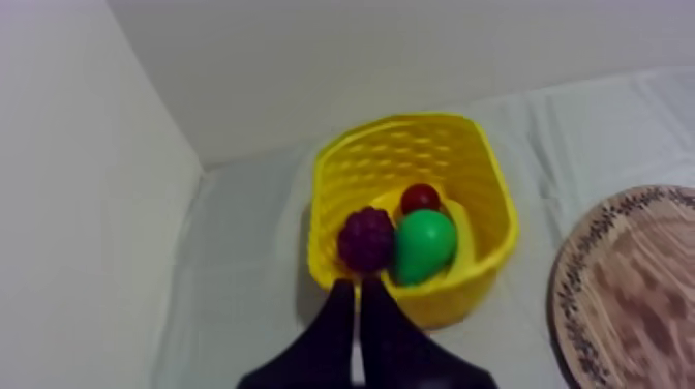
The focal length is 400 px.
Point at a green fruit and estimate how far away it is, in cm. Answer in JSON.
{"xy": [425, 234], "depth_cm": 39.4}
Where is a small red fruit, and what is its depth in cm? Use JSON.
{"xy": [421, 196], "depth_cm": 46.0}
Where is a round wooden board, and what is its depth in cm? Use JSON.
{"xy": [621, 288], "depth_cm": 33.2}
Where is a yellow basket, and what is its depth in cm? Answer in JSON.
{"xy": [416, 147], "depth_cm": 47.9}
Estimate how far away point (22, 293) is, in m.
0.29
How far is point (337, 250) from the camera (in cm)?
41.8
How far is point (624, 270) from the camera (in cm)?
34.3
